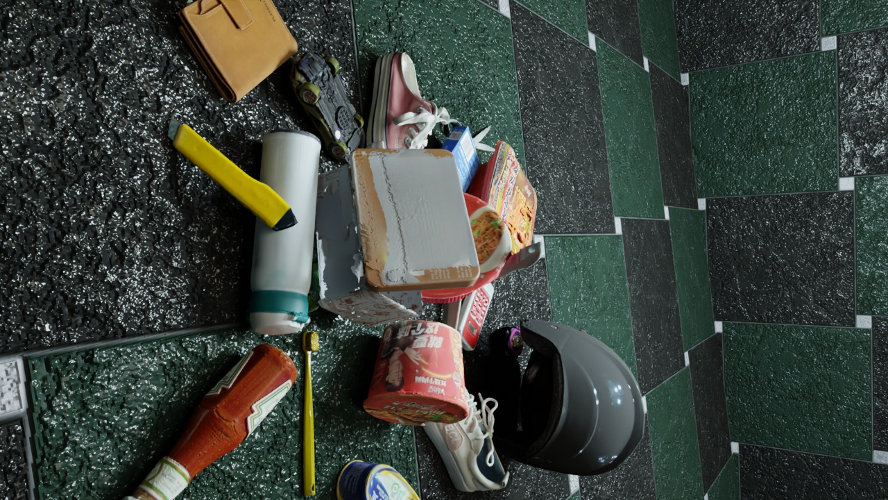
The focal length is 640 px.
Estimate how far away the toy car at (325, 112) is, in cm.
81.2
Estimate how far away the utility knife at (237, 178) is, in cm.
66.1
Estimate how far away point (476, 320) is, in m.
1.059
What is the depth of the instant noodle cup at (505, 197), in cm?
110.9
